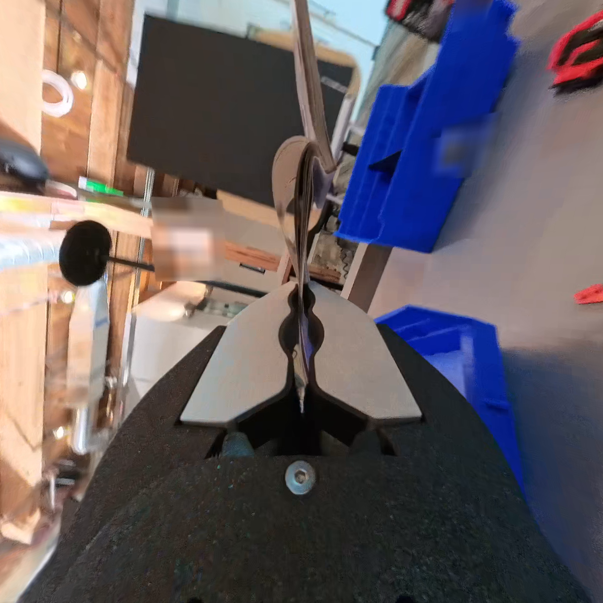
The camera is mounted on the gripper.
* **farther object (the surface at (x=100, y=12) | the surface at (x=489, y=81)):** The surface at (x=100, y=12)
* **lens-to-surface at (x=320, y=143) distance:** 9.7 centimeters
* **3D distance between the surface at (x=43, y=316) and the surface at (x=100, y=12):** 361.7 centimeters
* **viewer distance to the surface at (x=43, y=316):** 281.8 centimeters
* **the surface at (x=316, y=139) range from camera:** 9.7 centimeters
